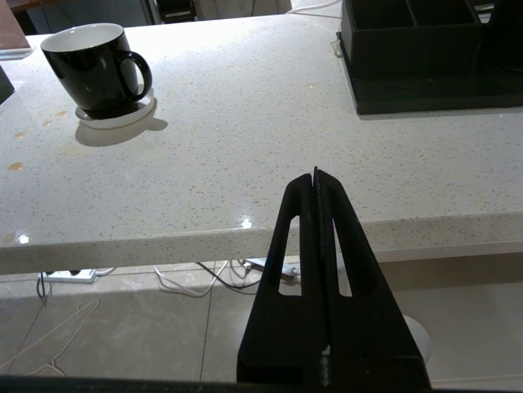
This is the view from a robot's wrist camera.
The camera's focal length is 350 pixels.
<question>How wide is the cup seen at (93, 67), for grasping purposes, in centimeters? Roughly is fine. Write numbers in words.</question>
<answer>Nine centimetres</answer>
<question>Checking: how far is the cup seen at (93, 67) from my camera right now, in centimeters? Roughly is fine. Write numbers in words.</question>
<answer>Thirty-eight centimetres</answer>
